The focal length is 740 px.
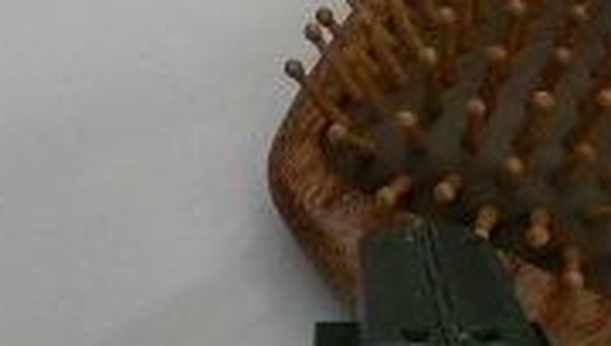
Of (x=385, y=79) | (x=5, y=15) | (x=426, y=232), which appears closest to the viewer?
(x=426, y=232)

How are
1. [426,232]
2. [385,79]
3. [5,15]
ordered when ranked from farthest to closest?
[5,15]
[385,79]
[426,232]

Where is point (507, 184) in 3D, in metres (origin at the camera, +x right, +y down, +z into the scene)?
(0.032, 0.002, 0.116)

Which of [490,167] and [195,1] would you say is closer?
[490,167]

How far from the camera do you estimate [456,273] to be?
89 millimetres

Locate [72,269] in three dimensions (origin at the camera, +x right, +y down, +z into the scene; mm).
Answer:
(-43, 18, 137)

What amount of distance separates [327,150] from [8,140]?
0.069 m

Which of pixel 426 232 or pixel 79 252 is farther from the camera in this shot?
pixel 79 252

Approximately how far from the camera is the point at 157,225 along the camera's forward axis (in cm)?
14.3

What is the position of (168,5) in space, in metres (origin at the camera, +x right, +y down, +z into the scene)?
(-0.031, -0.038, 0.176)

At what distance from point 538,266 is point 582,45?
0.048 metres

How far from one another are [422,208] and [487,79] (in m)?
0.025

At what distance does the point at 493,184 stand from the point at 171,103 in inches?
2.93

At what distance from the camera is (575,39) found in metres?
0.131

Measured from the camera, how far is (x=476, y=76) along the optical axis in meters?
0.131

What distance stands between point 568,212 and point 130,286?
0.078m

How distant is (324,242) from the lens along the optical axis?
0.116 m

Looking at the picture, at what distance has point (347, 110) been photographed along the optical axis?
129 mm

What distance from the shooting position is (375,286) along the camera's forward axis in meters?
0.088

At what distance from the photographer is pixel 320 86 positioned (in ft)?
0.425

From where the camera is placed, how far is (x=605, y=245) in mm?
110

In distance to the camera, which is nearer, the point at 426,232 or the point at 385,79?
the point at 426,232
